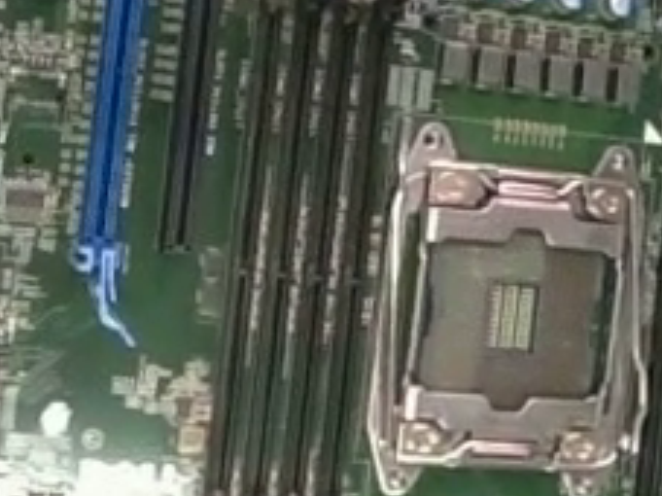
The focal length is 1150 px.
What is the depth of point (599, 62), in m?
0.327
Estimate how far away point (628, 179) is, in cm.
33.2
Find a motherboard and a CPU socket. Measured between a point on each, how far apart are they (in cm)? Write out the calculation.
Motherboard: pixel (188, 141), depth ≈ 30.3 cm
CPU socket: pixel (505, 325), depth ≈ 32.2 cm
Difference in the image plane ≈ 10.1 cm
Depth difference = 32.2 - 30.3 = 1.9 cm
Total distance = sqrt(difference in the image plane^2 + depth difference^2) = sqrt(10.1^2 + 1.9^2) = 10.3 cm
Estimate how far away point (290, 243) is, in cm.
30.9
